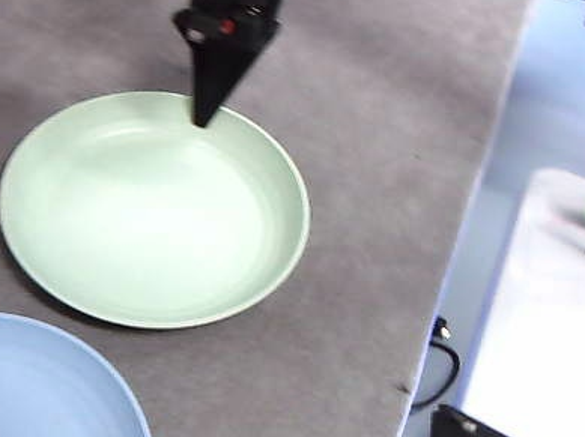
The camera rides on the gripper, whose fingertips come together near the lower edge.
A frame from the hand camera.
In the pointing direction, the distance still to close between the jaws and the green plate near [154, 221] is 33.8 centimetres.
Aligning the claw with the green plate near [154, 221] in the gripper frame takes 3.4 centimetres to the left and 4.5 centimetres down.
